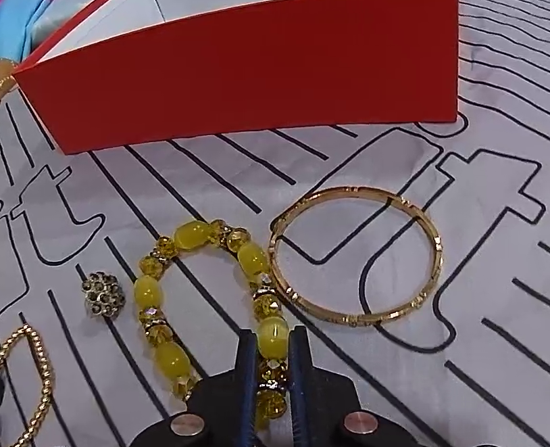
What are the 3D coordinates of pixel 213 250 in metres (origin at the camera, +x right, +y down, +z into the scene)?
(-0.024, 0.010, 0.162)

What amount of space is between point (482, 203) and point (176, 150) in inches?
5.79

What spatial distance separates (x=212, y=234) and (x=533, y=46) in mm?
216

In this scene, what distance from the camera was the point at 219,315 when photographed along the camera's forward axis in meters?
0.143

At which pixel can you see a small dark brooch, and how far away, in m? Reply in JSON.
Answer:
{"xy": [105, 303], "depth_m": 0.149}

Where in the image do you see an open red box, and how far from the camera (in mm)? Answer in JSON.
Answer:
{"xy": [258, 69], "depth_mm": 173}

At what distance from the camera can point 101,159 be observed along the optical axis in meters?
0.224

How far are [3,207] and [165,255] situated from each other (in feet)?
0.473

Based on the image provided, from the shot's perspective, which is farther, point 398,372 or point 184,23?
point 184,23

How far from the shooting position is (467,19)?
23.4 cm

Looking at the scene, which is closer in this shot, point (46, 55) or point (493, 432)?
point (493, 432)

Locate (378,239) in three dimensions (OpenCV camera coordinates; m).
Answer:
(0.037, 0.005, 0.147)

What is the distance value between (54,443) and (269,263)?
10.6 centimetres

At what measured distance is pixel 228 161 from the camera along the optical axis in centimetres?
19.2

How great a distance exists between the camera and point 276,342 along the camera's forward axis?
125 mm

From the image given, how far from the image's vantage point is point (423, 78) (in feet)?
0.529

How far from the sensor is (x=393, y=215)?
0.497 ft

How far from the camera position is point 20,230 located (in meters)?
0.205

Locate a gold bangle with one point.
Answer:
(356, 255)

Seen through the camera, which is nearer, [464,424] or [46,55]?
[464,424]

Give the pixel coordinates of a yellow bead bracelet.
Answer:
[159, 322]
